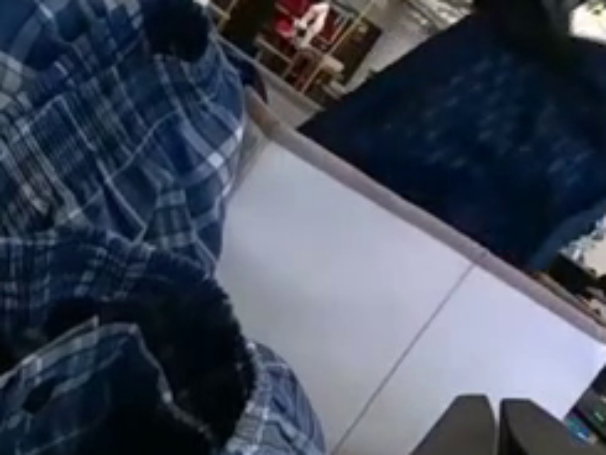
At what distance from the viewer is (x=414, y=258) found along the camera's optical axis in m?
0.405

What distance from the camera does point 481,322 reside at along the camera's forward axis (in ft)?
1.398

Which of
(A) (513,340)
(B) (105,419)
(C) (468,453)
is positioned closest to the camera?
(C) (468,453)

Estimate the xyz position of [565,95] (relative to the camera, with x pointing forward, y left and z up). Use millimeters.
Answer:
(507, -172, 86)

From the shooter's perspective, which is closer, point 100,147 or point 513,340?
point 100,147

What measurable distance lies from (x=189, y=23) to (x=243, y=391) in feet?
0.444

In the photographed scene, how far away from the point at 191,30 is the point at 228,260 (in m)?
0.134

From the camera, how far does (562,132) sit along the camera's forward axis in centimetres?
50.5

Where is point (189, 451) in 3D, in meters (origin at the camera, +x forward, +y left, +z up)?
(0.229, 0.032, -0.064)

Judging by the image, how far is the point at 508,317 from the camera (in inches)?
16.87

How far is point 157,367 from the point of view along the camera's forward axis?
0.726 feet

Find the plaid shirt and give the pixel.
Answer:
[43, 325]

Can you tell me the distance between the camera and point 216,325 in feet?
0.745

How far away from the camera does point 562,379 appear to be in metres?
0.452

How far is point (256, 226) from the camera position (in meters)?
0.389

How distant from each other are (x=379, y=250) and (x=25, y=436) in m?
0.218

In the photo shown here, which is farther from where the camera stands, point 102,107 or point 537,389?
point 537,389

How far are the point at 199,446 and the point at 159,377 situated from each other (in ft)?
0.078
